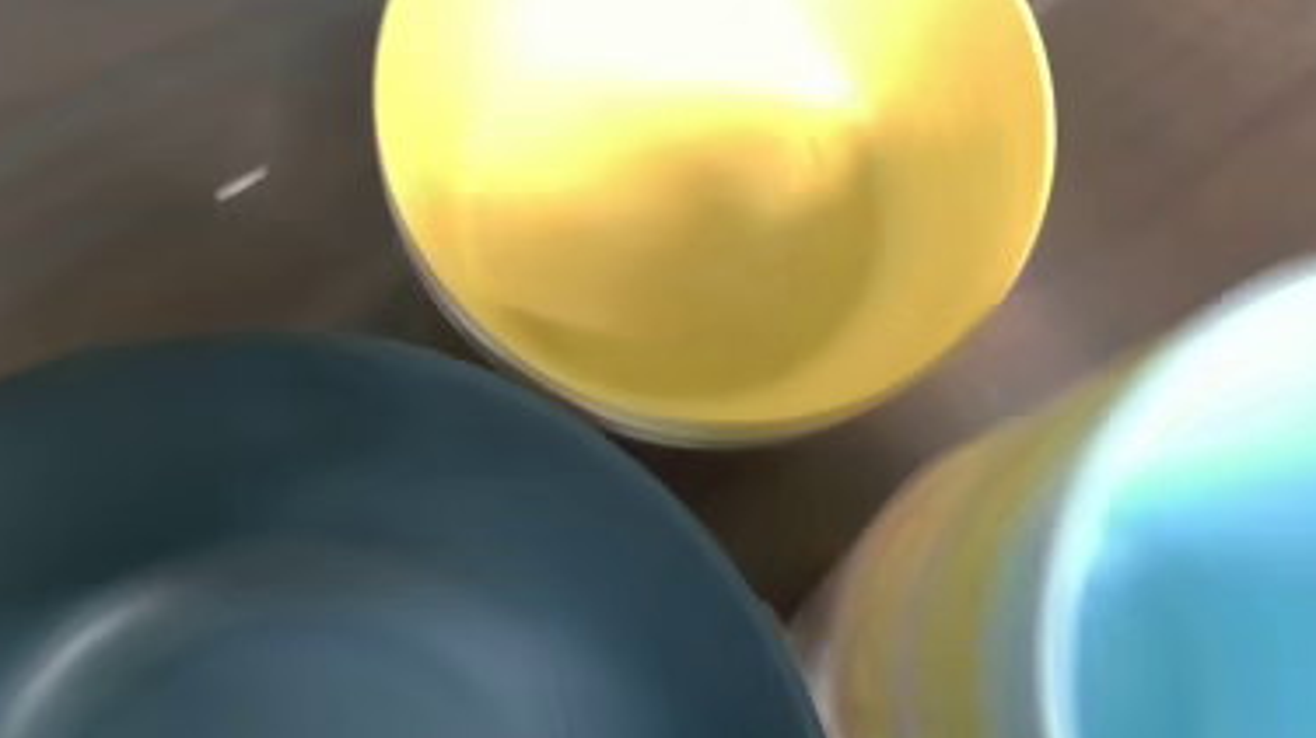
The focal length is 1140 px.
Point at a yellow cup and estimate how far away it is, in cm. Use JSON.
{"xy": [715, 113], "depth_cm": 23.2}
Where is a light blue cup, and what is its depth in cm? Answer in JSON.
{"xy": [1314, 725], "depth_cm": 15.1}
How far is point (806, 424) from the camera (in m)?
0.190
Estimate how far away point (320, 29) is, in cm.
27.2
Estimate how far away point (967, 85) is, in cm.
20.7
